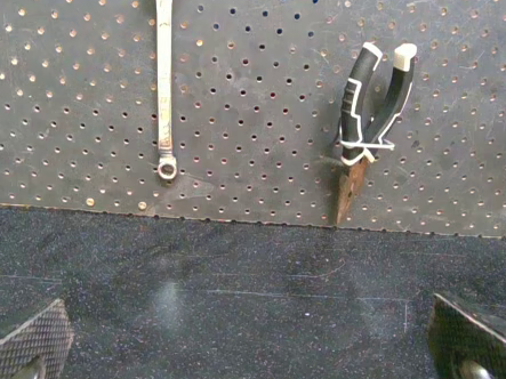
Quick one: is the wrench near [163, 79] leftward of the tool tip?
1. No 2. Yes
2
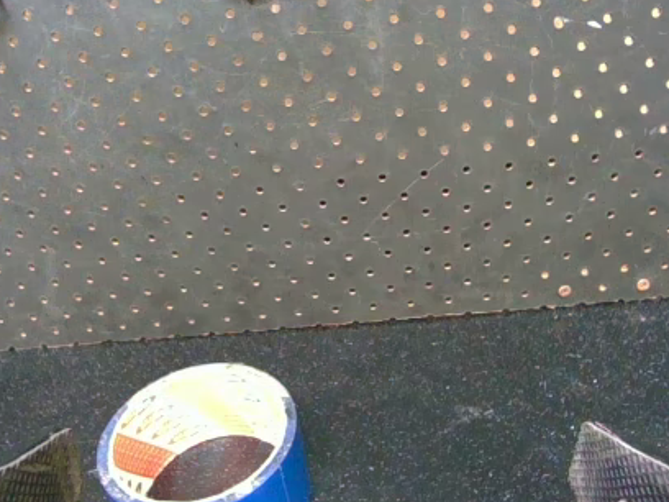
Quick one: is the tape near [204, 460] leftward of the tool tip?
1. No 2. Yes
2
